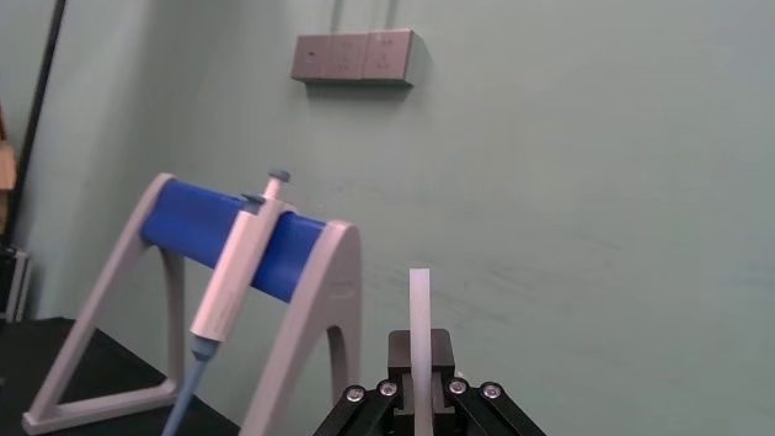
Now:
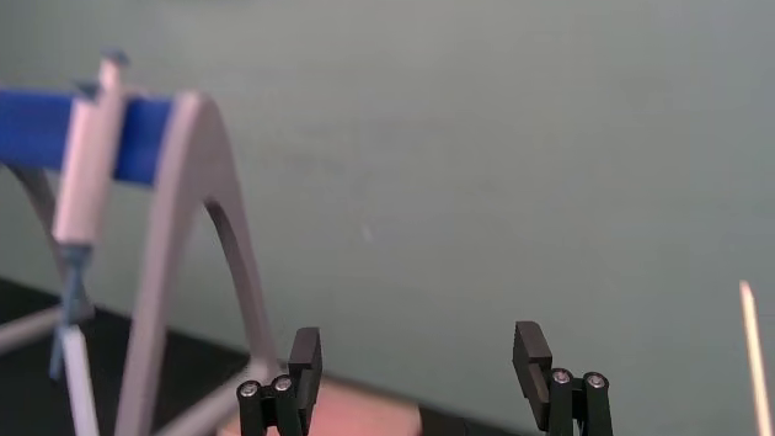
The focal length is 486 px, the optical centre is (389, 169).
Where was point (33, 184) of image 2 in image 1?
[174, 266]
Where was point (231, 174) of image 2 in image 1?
[358, 302]
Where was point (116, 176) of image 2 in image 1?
[253, 283]
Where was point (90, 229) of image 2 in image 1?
[223, 329]
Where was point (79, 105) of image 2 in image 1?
[242, 215]
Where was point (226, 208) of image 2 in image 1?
[347, 335]
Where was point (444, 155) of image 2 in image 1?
[557, 310]
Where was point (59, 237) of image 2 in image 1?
[195, 330]
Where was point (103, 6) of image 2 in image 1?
[258, 113]
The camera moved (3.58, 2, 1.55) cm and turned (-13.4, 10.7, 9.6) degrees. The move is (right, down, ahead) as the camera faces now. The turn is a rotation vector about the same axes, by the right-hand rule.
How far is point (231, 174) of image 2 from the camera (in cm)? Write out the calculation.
Match in image 1: (358, 302)
Lens distortion: small
With the camera's turn undone = (358, 302) rotated by (13.4, -10.7, -9.6) degrees = (281, 198)
Parallax in x = 281 - 231 = 50 px
Pixels from centre = 281 - 389 = -108 px
Depth = (focal length · move right - pixels from centre · move ahead) / parallax = (486 · 3.58 - (-108) · 1.55) / 50 = (1739.88 - (-167.4)) / 50 = 1907.28 / 50 = 38.1 cm
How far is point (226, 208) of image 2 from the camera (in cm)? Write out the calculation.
Match in image 1: (347, 335)
Lens distortion: small
With the camera's turn undone = (347, 335) rotated by (13.4, -10.7, -9.6) degrees = (276, 231)
Parallax in x = 276 - 226 = 50 px
Pixels from centre = 276 - 389 = -113 px
Depth = (focal length · move right - pixels from centre · move ahead) / parallax = (486 · 3.58 - (-113) · 1.55) / 50 = (1739.88 - (-175.15)) / 50 = 1915.03 / 50 = 38.3 cm
